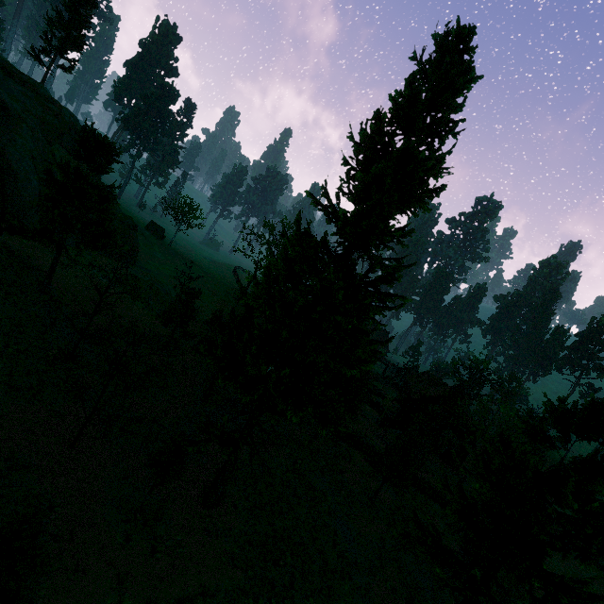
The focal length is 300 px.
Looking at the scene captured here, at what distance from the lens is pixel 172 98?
72250 millimetres

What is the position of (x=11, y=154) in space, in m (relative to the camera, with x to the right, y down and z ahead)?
(-24.49, -12.46, 25.48)

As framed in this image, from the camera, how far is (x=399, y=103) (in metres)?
12.8

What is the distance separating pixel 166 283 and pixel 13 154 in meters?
18.8

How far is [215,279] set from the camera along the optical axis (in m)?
58.4

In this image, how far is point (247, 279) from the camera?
2402 centimetres

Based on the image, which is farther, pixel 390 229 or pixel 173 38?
pixel 173 38

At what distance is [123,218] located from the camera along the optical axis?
35188 mm

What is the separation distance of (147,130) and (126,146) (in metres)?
6.24

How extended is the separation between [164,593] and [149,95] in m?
96.6

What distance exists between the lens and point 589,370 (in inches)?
2783

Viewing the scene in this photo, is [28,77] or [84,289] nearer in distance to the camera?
[84,289]

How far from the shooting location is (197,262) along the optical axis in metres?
64.1

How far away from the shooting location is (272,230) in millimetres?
47688

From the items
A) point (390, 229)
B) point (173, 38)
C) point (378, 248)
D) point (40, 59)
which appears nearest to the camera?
point (390, 229)

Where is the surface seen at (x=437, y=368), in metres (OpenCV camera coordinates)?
(32.60, 16.01, 72.69)

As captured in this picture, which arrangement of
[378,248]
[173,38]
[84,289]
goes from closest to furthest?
[378,248]
[84,289]
[173,38]

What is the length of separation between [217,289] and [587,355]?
281 ft

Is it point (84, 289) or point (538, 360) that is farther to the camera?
point (538, 360)

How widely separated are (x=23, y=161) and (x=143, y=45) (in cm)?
6668

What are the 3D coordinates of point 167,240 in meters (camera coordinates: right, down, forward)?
(-30.53, -14.03, 68.56)

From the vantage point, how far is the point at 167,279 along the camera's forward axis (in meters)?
41.6

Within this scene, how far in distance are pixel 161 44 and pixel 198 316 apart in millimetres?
78071
